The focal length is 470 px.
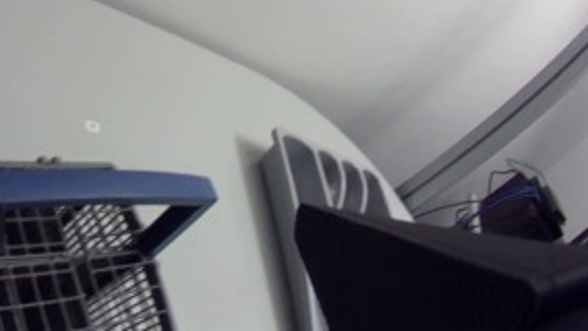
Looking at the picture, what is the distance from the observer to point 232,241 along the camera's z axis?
589 mm

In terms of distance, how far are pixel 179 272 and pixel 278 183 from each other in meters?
0.225

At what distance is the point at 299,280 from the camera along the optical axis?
1.960ft

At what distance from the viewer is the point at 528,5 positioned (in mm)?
1041

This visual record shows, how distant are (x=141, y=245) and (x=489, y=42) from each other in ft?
3.462

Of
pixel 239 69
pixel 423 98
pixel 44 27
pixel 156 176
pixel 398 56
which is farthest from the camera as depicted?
pixel 423 98

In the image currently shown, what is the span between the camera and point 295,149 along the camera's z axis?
753 mm

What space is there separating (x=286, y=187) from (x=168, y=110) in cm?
19.8

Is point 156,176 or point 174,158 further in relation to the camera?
point 174,158

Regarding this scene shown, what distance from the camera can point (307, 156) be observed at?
2.476 ft

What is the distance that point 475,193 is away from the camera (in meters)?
1.648

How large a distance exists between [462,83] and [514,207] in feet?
1.447

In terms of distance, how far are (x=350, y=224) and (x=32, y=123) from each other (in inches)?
18.19

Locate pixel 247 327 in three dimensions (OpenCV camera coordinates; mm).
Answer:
(-45, 189, 525)

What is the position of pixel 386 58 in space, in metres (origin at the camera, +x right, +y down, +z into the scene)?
(0.215, -0.229, 1.032)

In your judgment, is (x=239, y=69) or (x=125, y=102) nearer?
(x=125, y=102)

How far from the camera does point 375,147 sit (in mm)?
1333

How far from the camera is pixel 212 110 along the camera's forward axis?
721 mm

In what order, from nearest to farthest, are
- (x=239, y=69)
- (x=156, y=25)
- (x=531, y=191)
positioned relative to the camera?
(x=156, y=25) → (x=239, y=69) → (x=531, y=191)

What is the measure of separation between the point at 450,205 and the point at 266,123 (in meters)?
0.899

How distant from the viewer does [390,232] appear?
8.1 cm

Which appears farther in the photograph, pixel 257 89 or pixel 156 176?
pixel 257 89

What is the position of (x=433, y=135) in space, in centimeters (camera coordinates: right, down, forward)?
(42.4, -7.7, 136.9)
